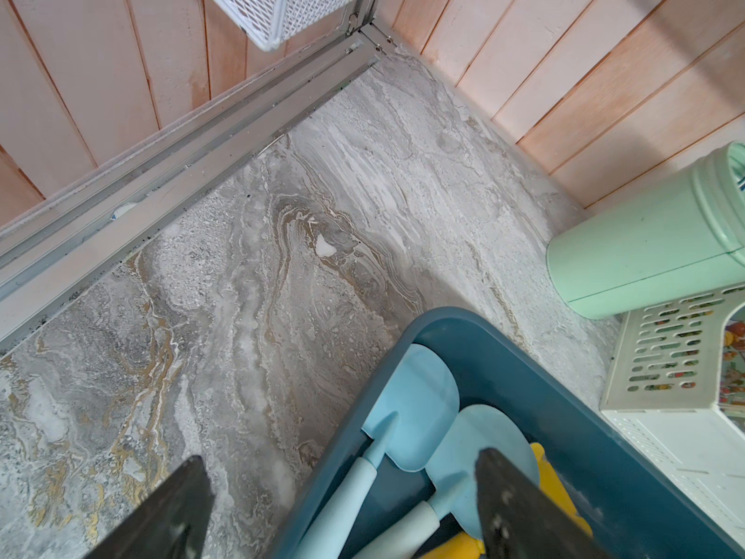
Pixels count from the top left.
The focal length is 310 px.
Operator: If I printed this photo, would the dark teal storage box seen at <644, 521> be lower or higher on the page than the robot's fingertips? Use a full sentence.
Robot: In the photo, the dark teal storage box seen at <644, 521> appears lower than the robot's fingertips.
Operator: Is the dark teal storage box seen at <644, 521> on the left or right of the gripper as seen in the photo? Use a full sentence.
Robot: In the photo, the dark teal storage box seen at <644, 521> is found to the right of the gripper.
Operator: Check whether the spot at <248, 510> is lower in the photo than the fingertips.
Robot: Yes.
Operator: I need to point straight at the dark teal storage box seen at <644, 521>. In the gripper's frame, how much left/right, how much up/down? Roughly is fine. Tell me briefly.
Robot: The gripper should go 0.23 m right and 0.17 m down.
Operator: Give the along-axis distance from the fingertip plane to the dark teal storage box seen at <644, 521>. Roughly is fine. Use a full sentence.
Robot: Along the gripper's pointing direction, the dark teal storage box seen at <644, 521> lies ahead of the fingertips by 0.08 m.
